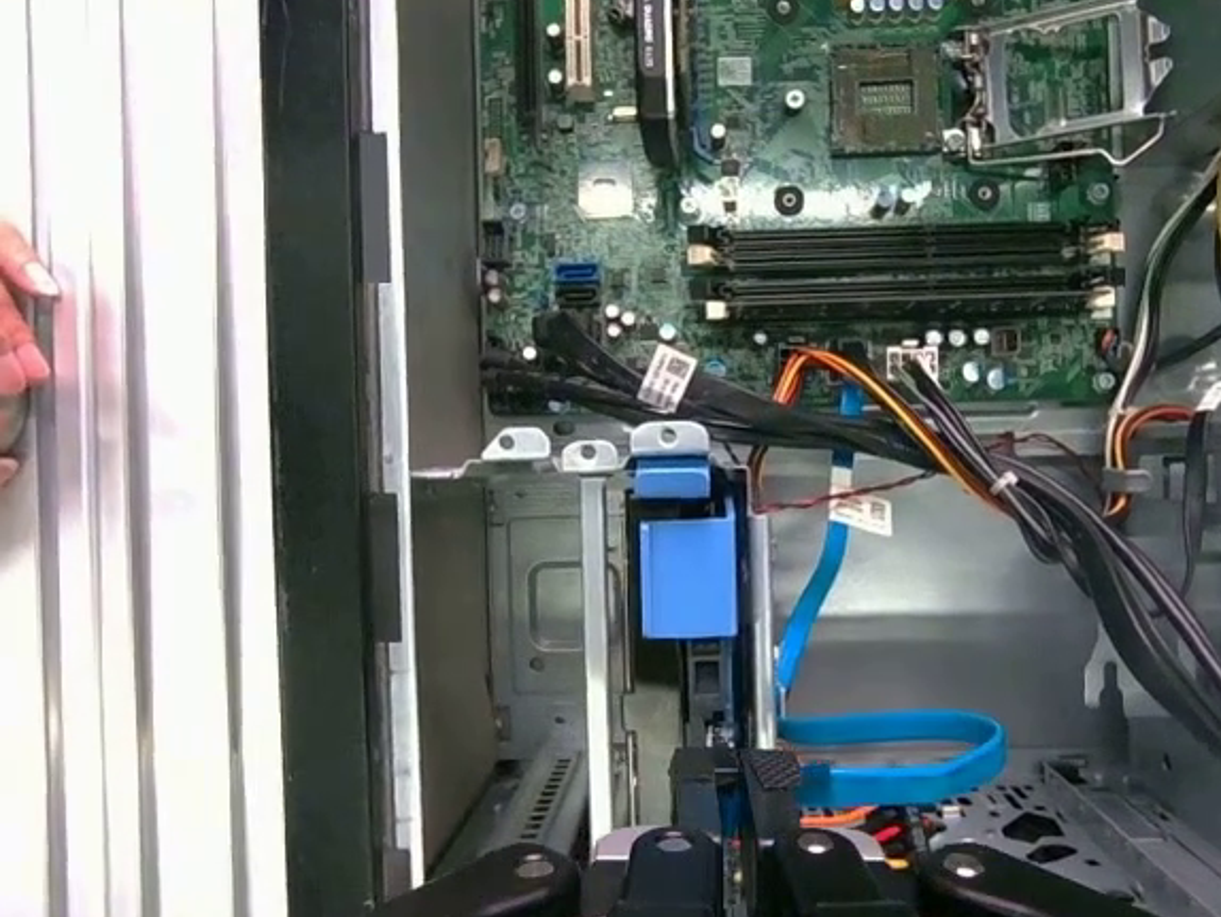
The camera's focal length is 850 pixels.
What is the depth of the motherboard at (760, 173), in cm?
33.2
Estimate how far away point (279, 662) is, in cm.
17.6
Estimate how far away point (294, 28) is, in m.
0.17
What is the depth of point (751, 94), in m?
0.33
